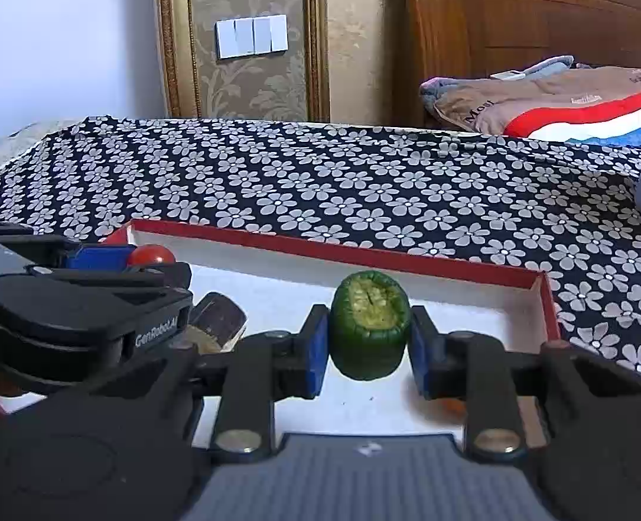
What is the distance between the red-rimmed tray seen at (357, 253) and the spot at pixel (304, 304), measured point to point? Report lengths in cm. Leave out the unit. 5.1
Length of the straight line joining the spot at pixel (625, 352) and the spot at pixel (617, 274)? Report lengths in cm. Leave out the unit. 10.0
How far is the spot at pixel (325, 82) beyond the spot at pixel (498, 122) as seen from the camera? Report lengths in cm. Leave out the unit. 17.7
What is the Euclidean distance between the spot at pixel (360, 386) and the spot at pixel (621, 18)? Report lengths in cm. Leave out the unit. 215.0
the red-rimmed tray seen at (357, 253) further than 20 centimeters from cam yes
